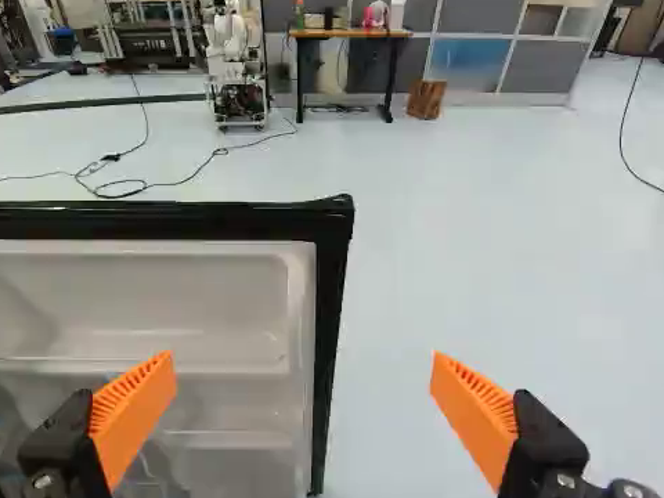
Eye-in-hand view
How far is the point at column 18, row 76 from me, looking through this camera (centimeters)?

about 468.5 cm

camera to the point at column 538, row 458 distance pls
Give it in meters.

about 0.108 m

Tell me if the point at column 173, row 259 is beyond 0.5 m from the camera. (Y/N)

N

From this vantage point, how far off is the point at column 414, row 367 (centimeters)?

about 112.1 cm

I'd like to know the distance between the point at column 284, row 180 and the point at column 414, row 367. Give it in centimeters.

about 159.2 cm

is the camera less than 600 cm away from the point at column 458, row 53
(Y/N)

Y

